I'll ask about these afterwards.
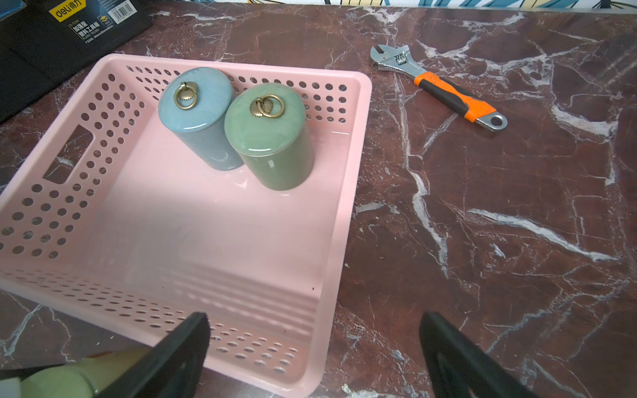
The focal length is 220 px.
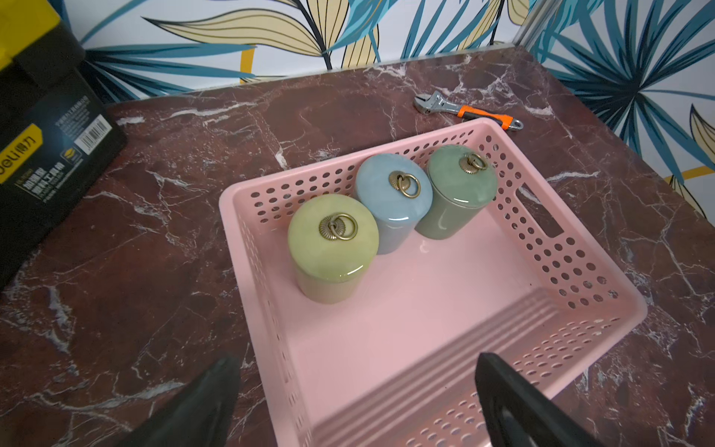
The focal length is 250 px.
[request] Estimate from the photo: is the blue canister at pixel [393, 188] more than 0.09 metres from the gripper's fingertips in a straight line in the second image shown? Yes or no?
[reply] yes
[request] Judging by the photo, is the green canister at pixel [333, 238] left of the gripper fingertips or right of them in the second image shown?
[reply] left
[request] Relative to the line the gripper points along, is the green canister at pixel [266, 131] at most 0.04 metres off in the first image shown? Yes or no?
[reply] no
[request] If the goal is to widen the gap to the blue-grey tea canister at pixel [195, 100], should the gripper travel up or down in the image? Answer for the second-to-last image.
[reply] down
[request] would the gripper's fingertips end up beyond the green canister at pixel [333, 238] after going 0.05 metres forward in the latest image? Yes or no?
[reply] no
